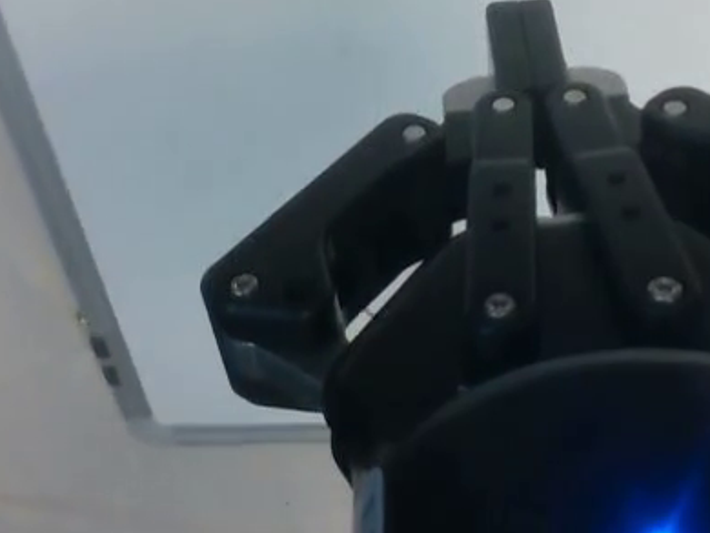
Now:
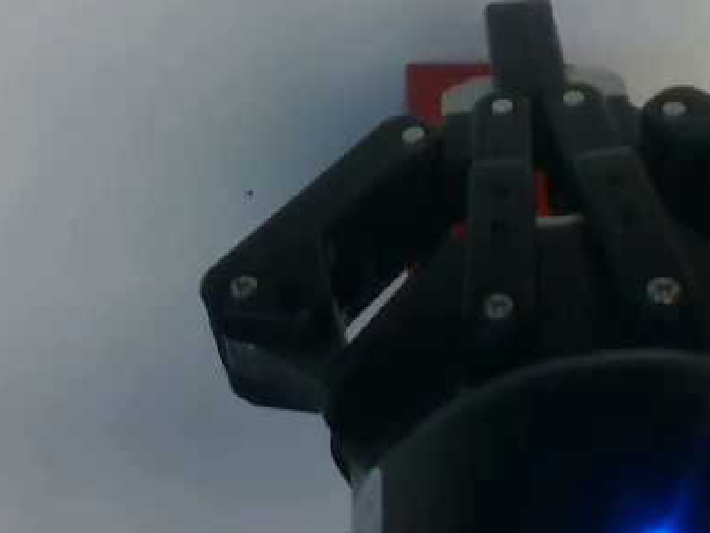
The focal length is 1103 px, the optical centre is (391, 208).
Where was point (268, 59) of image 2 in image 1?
out of view
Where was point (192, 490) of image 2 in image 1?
[321, 65]
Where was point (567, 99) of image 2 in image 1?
moved
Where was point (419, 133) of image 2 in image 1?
moved
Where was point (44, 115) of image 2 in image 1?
out of view
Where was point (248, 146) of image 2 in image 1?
out of view
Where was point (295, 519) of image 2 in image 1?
[406, 107]
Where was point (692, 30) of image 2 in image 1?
out of view
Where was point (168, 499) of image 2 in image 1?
[297, 72]
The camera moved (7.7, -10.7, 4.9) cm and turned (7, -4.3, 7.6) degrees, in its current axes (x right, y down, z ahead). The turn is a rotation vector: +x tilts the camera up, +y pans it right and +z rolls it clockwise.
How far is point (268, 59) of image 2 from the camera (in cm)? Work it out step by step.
In image 1: out of view, so can't triangulate
Estimated depth ≈ 31.5 cm
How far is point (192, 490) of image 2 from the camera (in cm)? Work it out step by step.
In image 1: (321, 65)
Lens distortion: small
Corrected for the turn = (321, 65) rotated by (-7, 4.3, -7.6) degrees = (395, 205)
Disparity in y = 205 - 490 = -285 px
Pixels from centre = 205 - 208 = -3 px
Depth = (focal length × move down - pixels from centre × move ahead) / disparity = (1103 × (-10.7) - (-3) × 4.9) / (-285) = (-11802.1 - (-14.7)) / (-285) = -11787.4 / (-285) = 41.4 cm
